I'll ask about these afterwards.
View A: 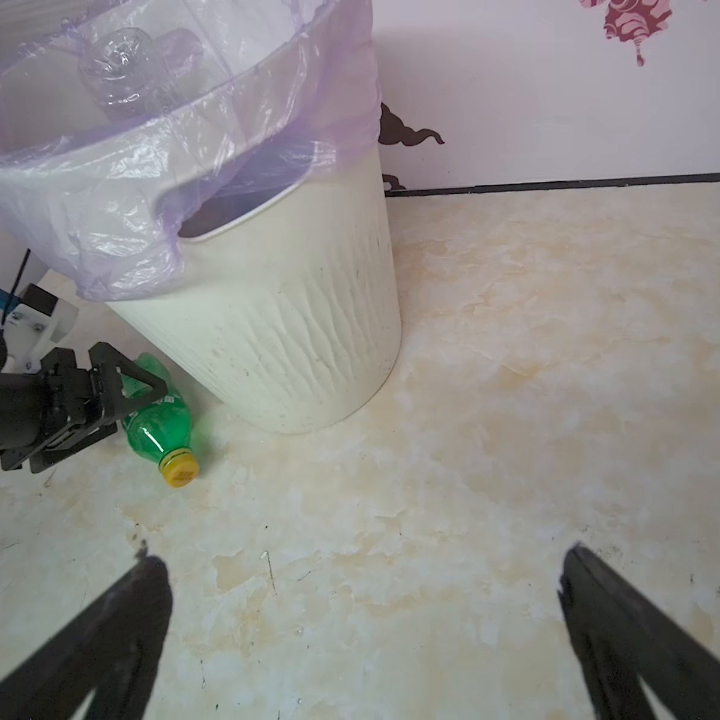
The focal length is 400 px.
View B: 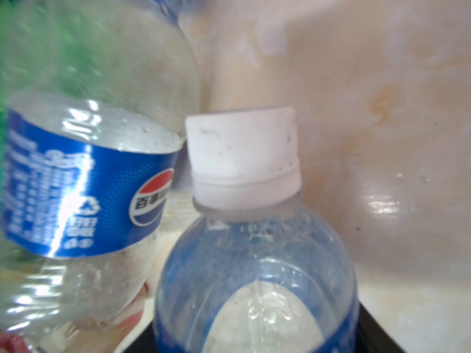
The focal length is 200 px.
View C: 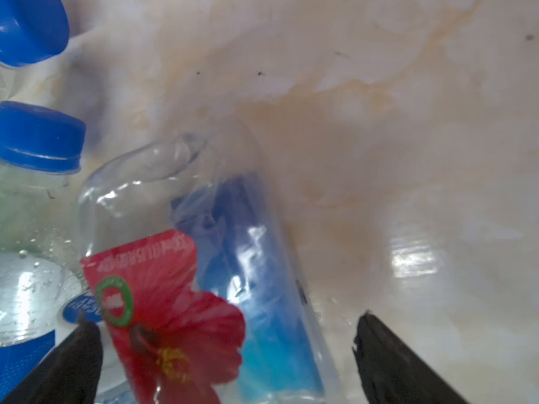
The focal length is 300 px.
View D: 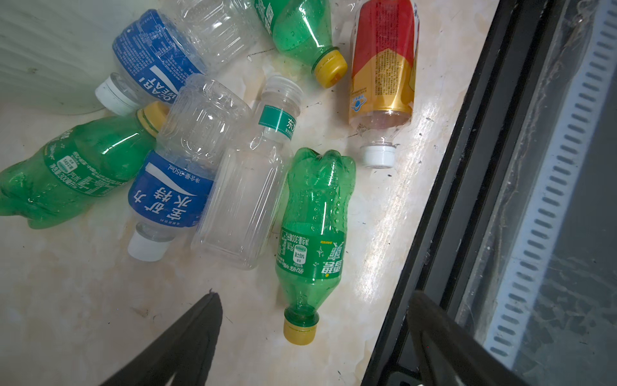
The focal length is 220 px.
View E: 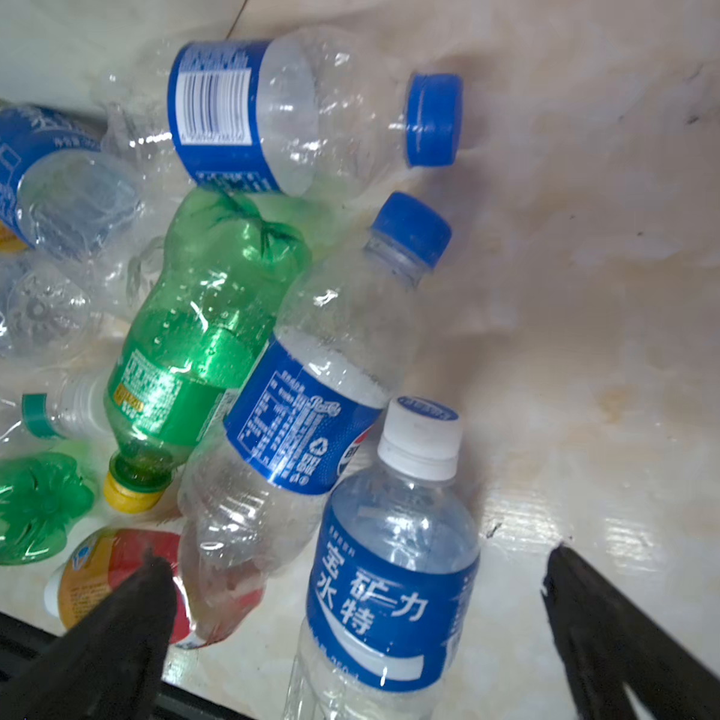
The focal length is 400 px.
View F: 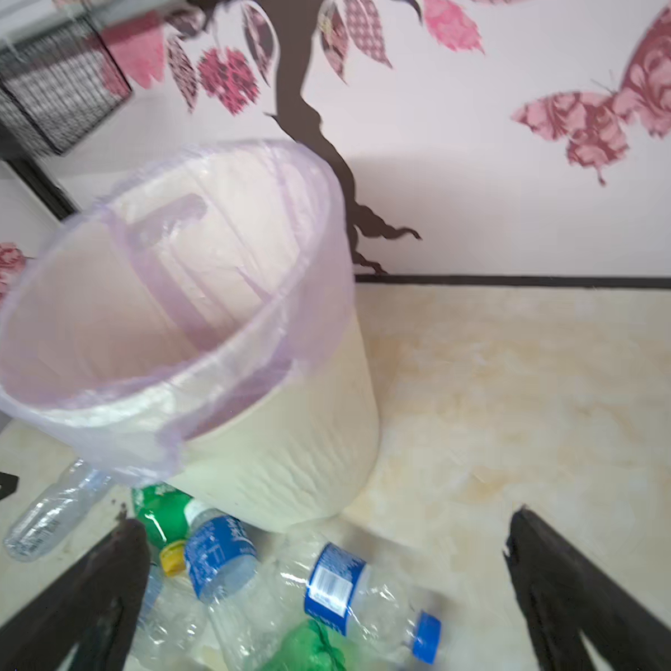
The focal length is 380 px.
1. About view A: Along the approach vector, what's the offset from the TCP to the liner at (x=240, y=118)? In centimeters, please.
Roughly 13.3 cm
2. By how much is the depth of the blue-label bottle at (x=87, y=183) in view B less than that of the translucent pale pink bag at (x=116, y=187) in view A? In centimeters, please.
9.8 cm
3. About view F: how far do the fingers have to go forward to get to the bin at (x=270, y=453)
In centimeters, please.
Roughly 14.1 cm
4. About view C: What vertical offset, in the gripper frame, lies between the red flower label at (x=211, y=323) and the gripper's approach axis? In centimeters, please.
2.1 cm up
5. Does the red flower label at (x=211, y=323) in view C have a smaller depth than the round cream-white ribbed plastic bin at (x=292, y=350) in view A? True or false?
True
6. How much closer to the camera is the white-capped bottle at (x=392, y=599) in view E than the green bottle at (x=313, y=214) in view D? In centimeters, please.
4.0 cm
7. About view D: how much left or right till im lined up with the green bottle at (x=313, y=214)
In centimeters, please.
0.3 cm right
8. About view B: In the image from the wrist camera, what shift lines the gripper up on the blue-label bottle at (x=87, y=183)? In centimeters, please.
5.6 cm left / 5.3 cm up
